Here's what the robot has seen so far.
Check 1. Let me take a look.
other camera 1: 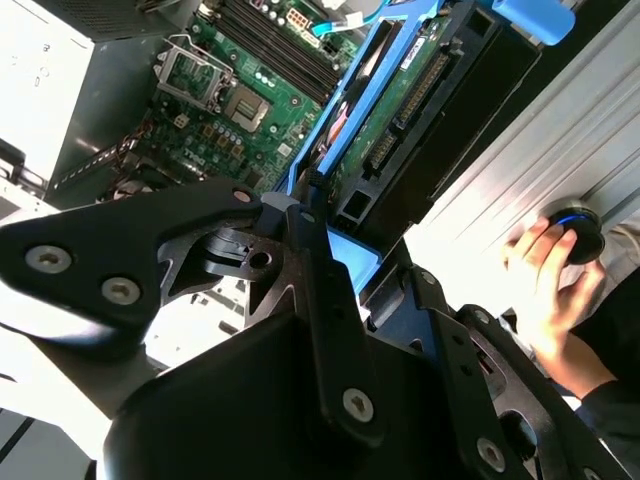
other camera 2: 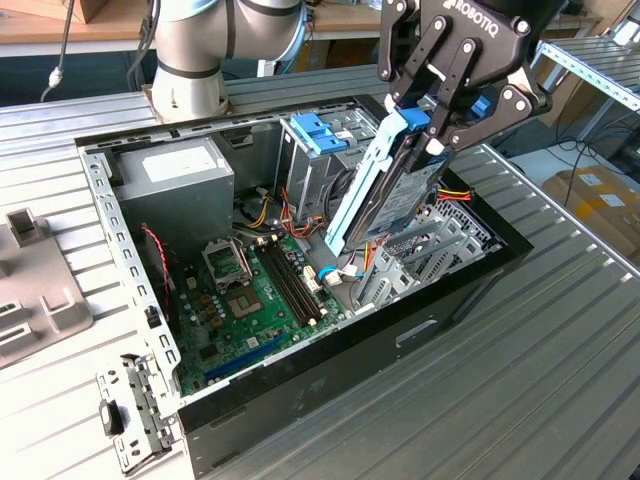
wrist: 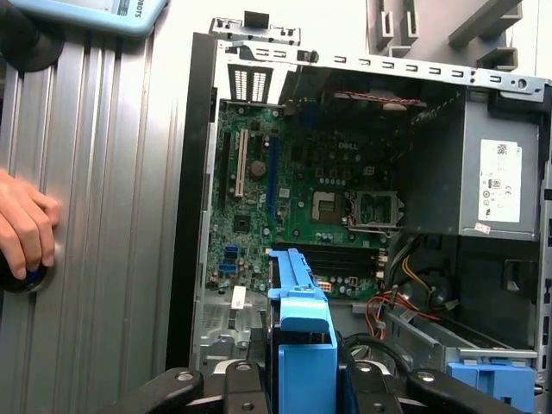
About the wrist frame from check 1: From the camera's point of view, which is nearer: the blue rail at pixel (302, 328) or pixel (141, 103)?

I'd say the blue rail at pixel (302, 328).

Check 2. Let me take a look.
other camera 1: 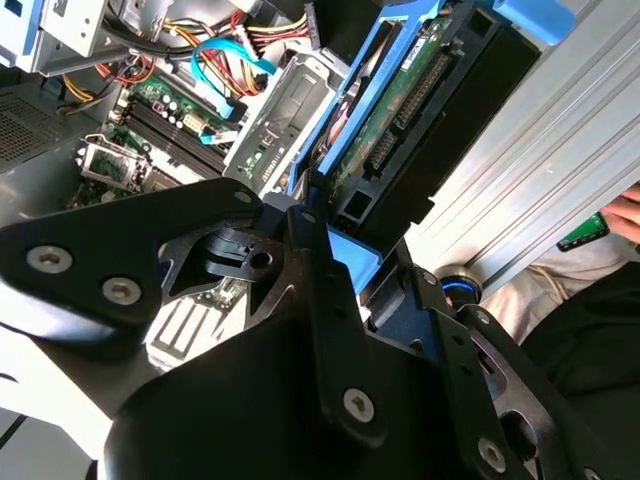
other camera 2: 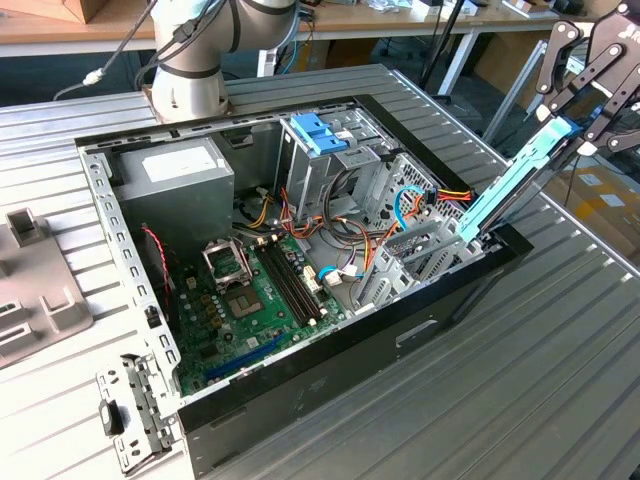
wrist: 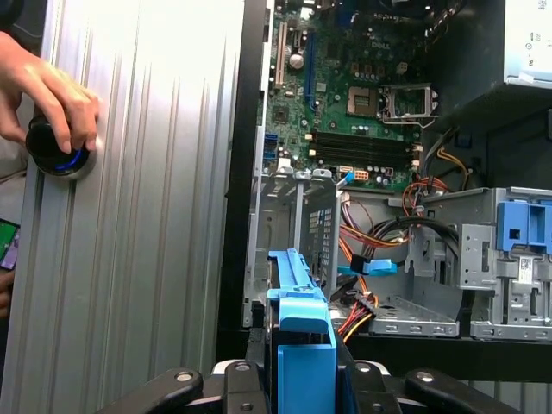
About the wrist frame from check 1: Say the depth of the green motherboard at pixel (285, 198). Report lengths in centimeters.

Roughly 45 centimeters from the viewpoint.

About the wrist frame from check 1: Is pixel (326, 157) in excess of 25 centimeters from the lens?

yes

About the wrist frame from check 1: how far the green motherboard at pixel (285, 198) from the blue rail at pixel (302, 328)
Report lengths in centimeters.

approx 33 centimeters

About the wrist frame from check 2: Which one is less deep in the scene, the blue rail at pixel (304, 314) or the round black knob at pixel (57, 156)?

Should be the blue rail.

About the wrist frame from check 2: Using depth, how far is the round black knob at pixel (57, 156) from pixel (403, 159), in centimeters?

About 43 centimeters apart.

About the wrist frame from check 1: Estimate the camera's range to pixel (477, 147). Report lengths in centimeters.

Around 32 centimeters.

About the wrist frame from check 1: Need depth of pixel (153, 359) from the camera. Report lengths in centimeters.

Roughly 45 centimeters.

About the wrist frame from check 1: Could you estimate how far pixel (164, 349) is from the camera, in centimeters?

The depth is 45 centimeters.

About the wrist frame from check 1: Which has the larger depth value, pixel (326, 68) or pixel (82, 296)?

pixel (82, 296)

